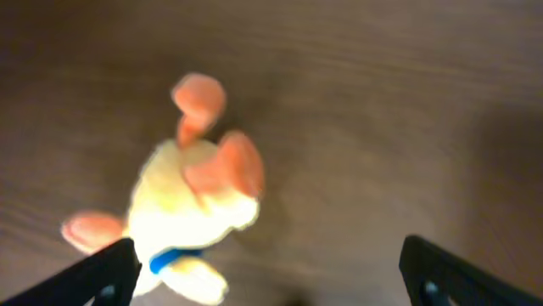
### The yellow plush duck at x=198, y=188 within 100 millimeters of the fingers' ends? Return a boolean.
True

